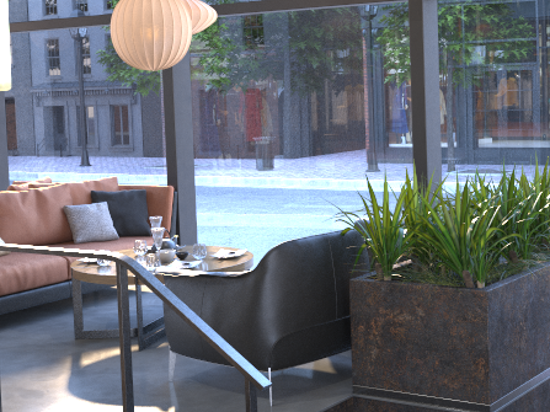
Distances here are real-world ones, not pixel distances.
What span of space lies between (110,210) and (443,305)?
11.9 ft

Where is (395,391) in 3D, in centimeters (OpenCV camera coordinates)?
(55, 85, 501)

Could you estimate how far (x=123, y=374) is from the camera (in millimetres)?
4103

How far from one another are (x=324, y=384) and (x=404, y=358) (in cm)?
53

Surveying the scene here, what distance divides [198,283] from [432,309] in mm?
1126

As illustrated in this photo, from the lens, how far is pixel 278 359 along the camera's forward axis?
5.01 metres

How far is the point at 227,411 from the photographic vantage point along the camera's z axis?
496cm

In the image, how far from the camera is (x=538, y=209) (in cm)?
568

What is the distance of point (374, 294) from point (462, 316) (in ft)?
1.46

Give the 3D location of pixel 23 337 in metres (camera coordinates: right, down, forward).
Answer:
(-1.50, 0.78, 6.61)

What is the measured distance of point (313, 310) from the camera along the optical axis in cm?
510

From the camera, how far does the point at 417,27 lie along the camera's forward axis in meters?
6.75

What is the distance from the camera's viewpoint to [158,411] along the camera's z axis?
16.4ft

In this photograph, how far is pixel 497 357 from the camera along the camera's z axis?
15.7 ft

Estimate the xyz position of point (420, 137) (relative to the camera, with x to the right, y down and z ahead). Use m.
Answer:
(0.91, -0.43, 6.84)

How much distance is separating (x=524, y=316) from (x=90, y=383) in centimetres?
217

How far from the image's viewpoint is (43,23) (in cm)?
876
